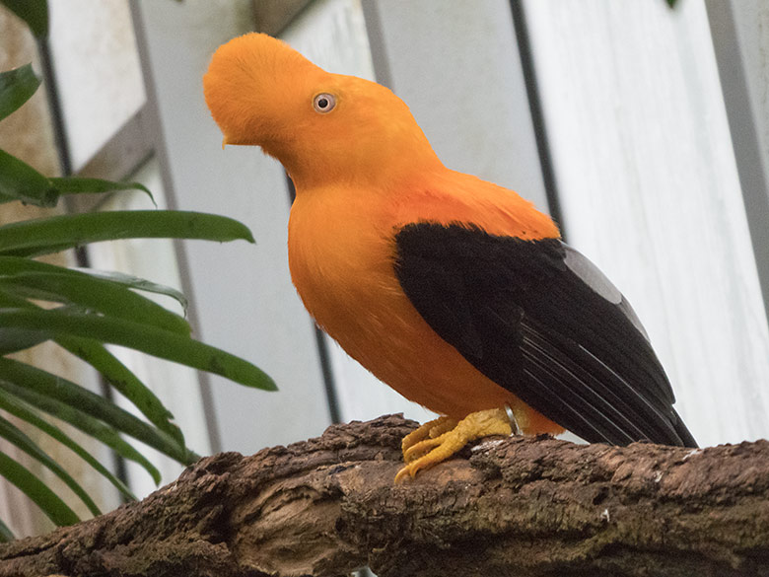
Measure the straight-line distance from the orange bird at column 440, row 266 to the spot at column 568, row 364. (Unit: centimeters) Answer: Approx. 6.8cm
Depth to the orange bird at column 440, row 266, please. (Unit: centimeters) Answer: Approx. 52.3cm
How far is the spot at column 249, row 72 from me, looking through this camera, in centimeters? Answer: Approx. 54.2cm
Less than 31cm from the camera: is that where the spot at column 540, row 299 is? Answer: Nope
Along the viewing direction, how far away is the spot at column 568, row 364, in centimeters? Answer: Approx. 52.1cm
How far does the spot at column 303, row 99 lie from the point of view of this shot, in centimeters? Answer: Approx. 54.6cm
